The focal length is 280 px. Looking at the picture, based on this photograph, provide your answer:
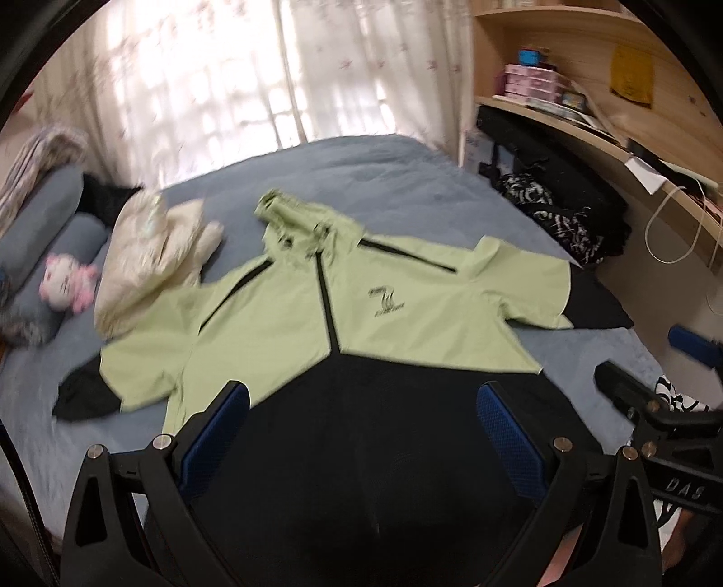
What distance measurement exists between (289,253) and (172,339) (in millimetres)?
299

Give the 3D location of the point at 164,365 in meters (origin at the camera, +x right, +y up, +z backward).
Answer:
(-0.339, -0.104, -0.387)

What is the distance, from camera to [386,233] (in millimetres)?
614

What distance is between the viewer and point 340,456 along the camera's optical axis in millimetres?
292

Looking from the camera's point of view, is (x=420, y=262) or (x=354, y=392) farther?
(x=420, y=262)

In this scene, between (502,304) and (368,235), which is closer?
(502,304)

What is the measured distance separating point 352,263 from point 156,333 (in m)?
0.43

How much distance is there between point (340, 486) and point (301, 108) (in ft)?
4.78

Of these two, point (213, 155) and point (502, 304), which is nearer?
point (502, 304)

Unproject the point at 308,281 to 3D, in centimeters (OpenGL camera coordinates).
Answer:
(-10.0, 4.4, -52.5)

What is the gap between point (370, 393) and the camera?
1.166 ft

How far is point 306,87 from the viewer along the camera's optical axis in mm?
1013

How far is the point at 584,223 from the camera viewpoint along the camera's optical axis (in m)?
0.70

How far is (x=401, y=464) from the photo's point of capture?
0.914 feet

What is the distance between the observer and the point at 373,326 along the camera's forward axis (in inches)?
17.41

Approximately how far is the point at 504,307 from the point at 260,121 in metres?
1.36

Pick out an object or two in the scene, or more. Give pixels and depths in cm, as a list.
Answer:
- jacket (326, 316): 46.5 cm
- blue bed (398, 181): 79.9 cm

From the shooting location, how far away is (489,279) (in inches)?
18.58
